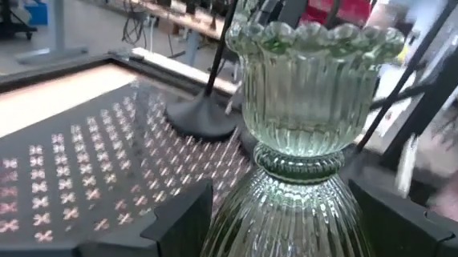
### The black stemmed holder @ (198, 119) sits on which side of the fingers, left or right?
I'd say left.

